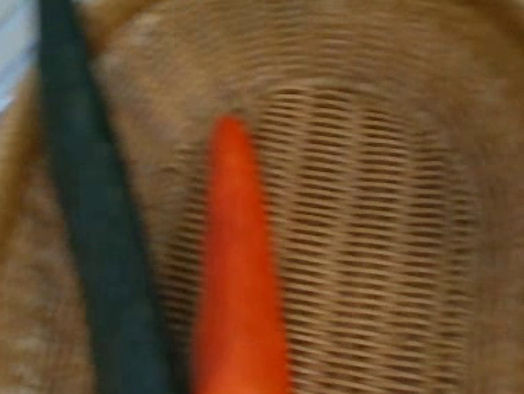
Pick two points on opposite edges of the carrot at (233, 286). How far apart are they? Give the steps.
Physical size ≈ 3.6 cm
Endpoints: (201, 286), (279, 286)
Size in the image = 279 - 201 = 78 px
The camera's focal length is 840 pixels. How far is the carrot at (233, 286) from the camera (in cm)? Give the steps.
Depth = focal length * physical size / size in the image = 840 * 3.6 / 78 = 38.8 cm
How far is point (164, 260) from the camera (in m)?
0.423
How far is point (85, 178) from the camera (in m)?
0.364
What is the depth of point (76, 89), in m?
0.371
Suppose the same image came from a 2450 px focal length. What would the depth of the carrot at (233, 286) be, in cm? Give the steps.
Depth = focal length * physical size / size in the image = 2450 * 3.6 / 78 = 113.1 cm
